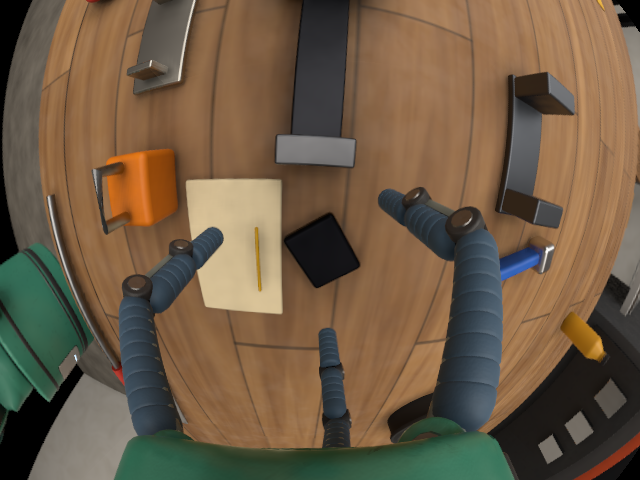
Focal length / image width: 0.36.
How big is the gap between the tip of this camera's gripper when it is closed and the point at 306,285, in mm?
67

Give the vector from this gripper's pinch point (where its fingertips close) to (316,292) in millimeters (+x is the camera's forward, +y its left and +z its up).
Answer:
(64, -4, -36)

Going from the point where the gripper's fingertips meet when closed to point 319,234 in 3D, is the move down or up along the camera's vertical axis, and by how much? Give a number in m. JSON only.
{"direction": "up", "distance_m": 0.022}

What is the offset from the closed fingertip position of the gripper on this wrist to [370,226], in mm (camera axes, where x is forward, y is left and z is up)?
(39, -54, 30)

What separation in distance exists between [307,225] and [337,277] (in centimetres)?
5.7

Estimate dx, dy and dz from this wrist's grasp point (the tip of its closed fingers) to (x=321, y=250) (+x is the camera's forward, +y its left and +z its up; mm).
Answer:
(33, -9, 8)

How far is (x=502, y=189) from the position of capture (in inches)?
7.35

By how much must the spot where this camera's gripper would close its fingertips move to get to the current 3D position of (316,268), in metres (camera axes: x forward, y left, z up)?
(0.040, -0.005, -0.008)

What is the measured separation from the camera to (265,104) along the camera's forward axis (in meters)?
0.161

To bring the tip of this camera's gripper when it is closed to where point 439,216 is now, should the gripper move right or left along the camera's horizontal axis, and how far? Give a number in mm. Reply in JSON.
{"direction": "right", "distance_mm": 56}

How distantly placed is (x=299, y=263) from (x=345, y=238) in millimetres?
46

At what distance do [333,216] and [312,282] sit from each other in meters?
0.066

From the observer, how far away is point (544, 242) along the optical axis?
0.195 m

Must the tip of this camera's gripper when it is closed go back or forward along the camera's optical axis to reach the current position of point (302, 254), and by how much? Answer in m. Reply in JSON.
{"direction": "forward", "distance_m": 0.034}

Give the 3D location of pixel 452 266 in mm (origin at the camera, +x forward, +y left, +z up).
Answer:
(227, -148, -30)

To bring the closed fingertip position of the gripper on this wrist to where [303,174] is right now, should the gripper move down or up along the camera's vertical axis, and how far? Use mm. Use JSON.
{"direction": "up", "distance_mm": 72}

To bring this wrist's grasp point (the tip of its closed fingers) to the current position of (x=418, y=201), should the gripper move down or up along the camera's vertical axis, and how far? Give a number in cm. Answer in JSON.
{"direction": "up", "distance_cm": 3.6}

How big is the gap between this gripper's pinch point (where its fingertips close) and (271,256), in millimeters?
55

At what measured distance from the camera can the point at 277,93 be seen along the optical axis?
158 mm

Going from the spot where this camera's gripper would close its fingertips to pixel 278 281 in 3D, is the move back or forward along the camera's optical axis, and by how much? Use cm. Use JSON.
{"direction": "forward", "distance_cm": 5.2}
